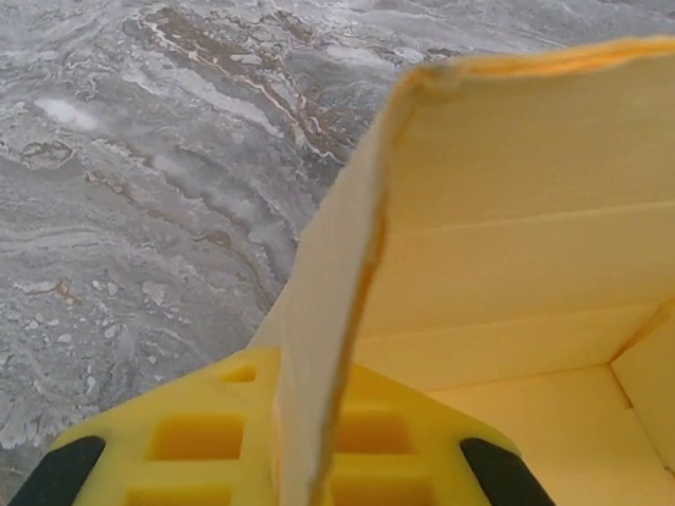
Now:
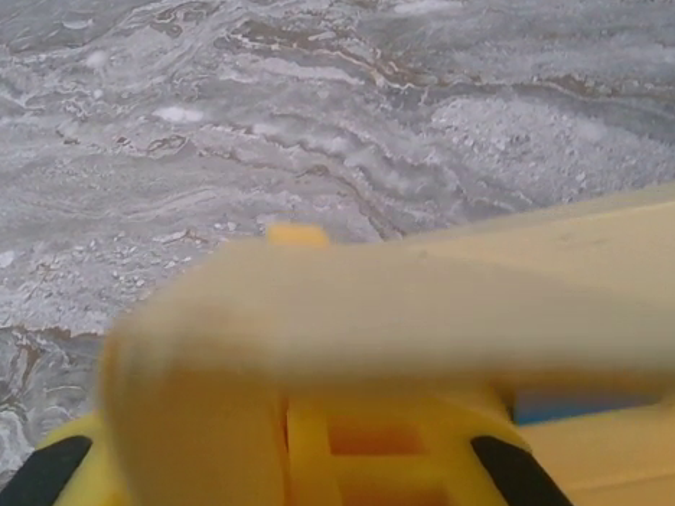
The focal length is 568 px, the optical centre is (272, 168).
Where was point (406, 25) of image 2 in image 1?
[336, 74]
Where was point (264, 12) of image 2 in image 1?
[187, 2]
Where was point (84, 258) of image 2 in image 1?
out of view
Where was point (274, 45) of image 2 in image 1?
[192, 52]
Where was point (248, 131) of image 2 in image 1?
[148, 163]
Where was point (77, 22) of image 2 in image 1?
out of view
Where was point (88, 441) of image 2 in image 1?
on the gripper
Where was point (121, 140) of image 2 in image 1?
out of view
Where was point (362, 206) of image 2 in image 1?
[260, 298]
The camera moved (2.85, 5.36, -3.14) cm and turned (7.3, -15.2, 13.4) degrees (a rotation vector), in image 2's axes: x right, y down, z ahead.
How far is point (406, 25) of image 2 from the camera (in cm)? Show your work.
Same point in image 1: (336, 74)
Lens distortion: small
Corrected for the turn = (336, 74) rotated by (-7.3, 15.2, -13.4) degrees = (477, 112)
Shift in y = 112 - 25 = 87 px
Pixels from centre = 112 - 168 = -56 px
Depth = (focal length * move down - pixels from centre * move ahead) / shift = (568 * 5.36 - (-56) * (-3.14)) / 87 = (3044.48 - 175.84) / 87 = 2868.64 / 87 = 33.0 cm
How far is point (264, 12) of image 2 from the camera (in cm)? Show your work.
Same point in image 1: (187, 2)
Lens distortion: small
Corrected for the turn = (187, 2) rotated by (-7.3, 15.2, -13.4) degrees = (311, 85)
Shift in y = 85 - 12 = 73 px
Pixels from centre = 85 - 168 = -83 px
Depth = (focal length * move down - pixels from centre * move ahead) / shift = (568 * 5.36 - (-83) * (-3.14)) / 73 = (3044.48 - 260.62) / 73 = 2783.86 / 73 = 38.1 cm
